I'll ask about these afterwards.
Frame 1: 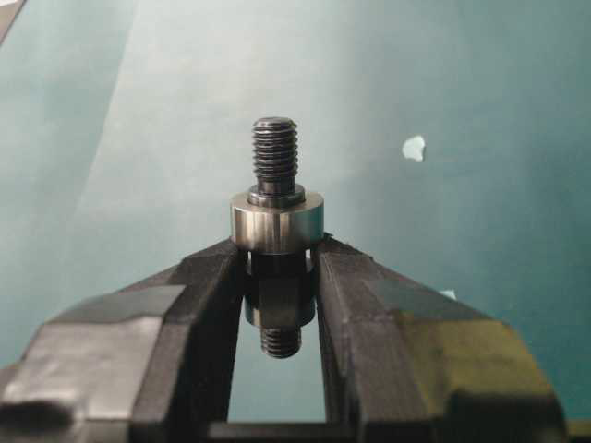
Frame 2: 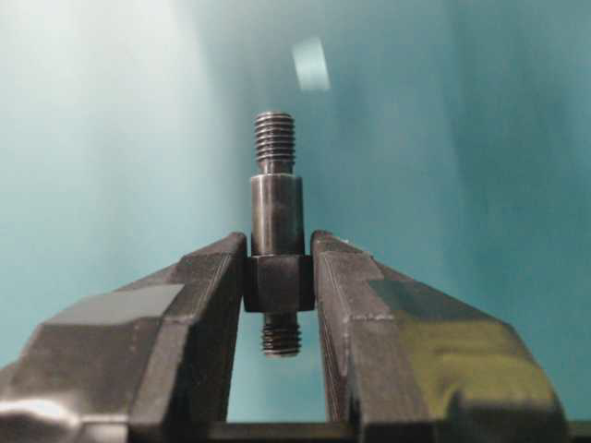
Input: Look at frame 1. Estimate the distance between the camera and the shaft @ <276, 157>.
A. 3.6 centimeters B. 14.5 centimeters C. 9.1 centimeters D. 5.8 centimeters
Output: B
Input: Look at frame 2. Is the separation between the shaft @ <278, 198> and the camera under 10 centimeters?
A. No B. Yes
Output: A
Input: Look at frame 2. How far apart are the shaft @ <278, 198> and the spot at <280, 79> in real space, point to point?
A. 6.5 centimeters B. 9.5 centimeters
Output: B
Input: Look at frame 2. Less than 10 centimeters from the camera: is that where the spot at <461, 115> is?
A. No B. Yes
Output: A
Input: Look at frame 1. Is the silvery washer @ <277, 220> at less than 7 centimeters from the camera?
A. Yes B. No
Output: B
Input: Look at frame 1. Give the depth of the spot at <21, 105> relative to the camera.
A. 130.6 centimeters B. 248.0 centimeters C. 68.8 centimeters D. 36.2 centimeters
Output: D
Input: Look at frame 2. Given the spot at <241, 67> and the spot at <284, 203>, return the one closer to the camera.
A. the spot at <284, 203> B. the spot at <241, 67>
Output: A
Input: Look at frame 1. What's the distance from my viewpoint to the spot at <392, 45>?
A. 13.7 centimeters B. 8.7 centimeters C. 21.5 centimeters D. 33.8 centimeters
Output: D
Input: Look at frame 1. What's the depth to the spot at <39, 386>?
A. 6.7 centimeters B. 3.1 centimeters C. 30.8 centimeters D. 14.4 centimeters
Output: A
